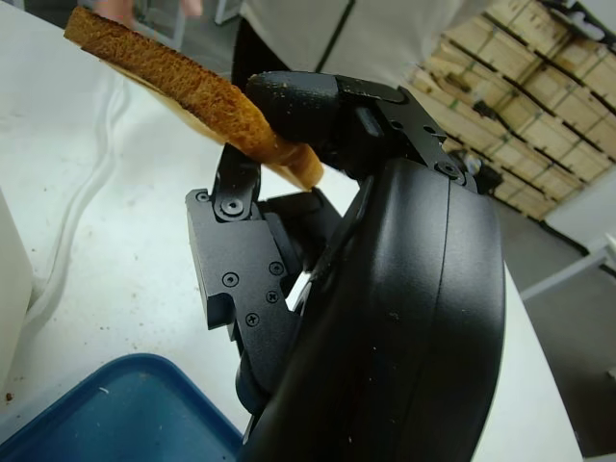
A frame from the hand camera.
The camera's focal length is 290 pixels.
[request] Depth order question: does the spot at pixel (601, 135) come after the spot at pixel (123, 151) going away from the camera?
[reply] yep
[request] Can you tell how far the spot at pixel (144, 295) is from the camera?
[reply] around 0.24 metres
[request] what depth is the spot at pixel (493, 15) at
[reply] around 2.27 metres
